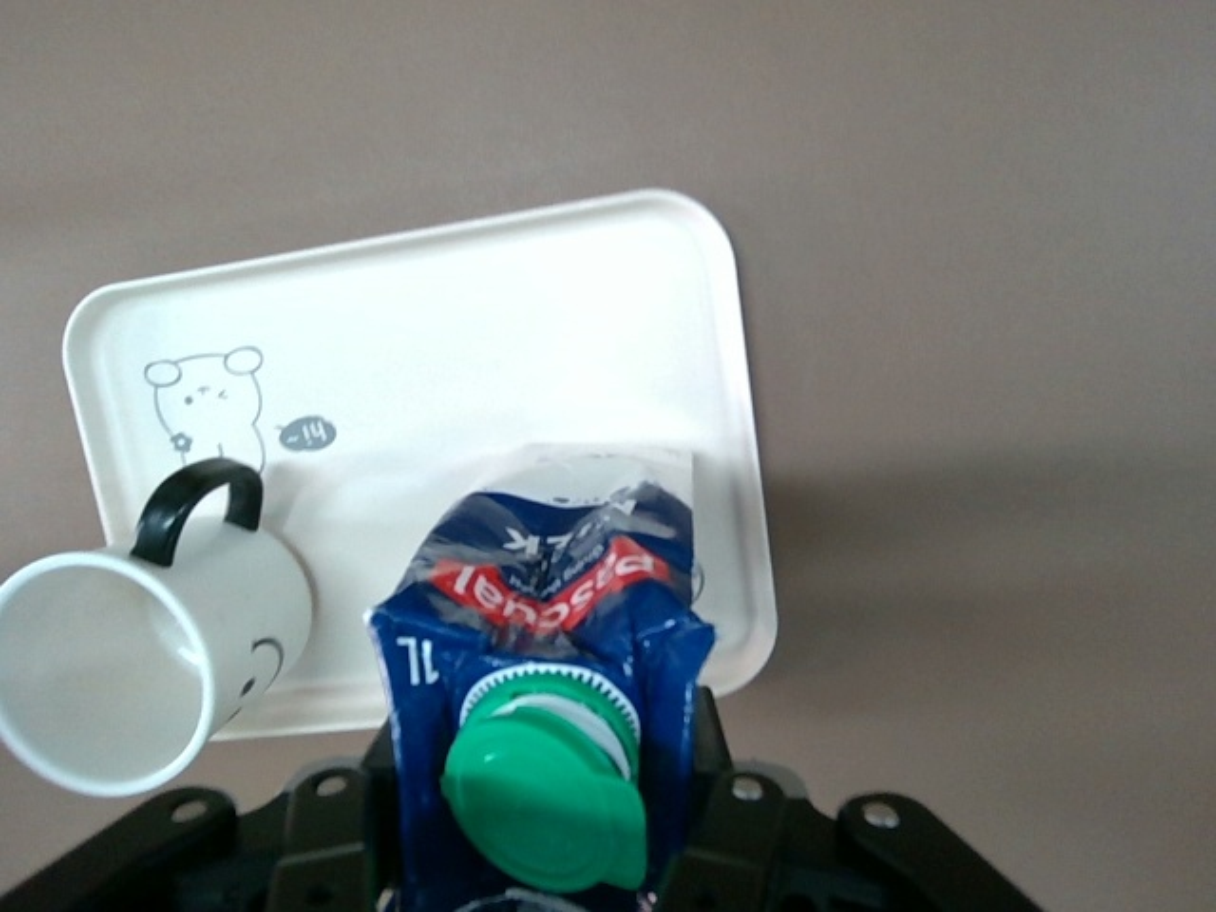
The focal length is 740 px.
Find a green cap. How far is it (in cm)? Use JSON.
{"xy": [542, 759], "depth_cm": 11.3}
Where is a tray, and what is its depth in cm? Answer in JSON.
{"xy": [369, 371], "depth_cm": 33.5}
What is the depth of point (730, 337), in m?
0.31
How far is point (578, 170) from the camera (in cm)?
31.5
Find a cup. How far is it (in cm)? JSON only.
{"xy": [133, 650], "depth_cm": 33.8}
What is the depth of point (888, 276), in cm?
30.9
